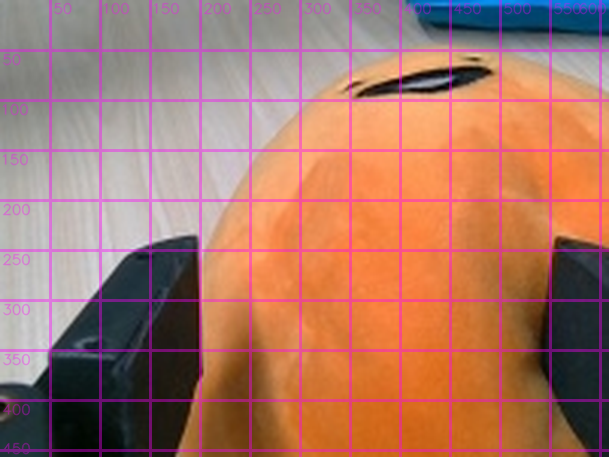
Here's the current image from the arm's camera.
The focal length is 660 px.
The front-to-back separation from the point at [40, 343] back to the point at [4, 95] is 12.3 centimetres.
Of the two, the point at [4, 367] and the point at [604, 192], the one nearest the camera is the point at [604, 192].
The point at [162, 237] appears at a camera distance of 25.6 centimetres.
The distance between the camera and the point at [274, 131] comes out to 29.2 centimetres.
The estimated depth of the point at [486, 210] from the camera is 9.7 centimetres.
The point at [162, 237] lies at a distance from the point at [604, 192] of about 18.3 centimetres.
